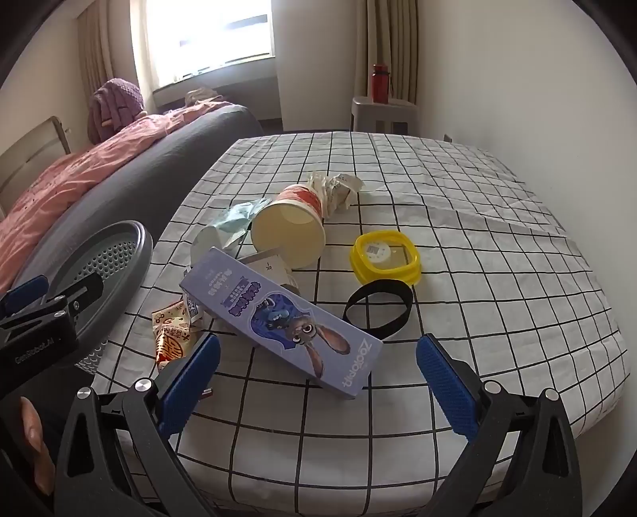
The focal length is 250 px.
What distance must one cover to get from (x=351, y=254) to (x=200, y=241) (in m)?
0.160

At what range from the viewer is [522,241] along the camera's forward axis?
0.261m

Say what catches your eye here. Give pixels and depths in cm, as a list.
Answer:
- grey stool (382, 111): 82.7 cm

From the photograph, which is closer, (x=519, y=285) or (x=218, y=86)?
(x=519, y=285)

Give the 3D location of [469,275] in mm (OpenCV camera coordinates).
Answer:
(163, 10, 229)

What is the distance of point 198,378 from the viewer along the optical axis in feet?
0.258

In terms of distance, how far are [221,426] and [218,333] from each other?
0.083 metres

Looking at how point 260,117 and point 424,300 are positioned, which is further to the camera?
point 260,117

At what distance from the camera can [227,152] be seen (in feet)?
1.525

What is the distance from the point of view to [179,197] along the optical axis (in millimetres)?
630

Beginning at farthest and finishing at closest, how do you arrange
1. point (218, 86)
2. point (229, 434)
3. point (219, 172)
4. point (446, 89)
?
point (218, 86)
point (446, 89)
point (219, 172)
point (229, 434)

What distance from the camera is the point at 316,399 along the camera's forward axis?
158 mm

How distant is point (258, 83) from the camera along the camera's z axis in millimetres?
1731

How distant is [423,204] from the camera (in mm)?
311

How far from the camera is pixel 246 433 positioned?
0.139 metres

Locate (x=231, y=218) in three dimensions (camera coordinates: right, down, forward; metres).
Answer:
(-0.083, -0.047, 0.222)

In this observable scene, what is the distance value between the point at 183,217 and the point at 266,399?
28.4cm

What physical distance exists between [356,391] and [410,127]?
1.043 metres
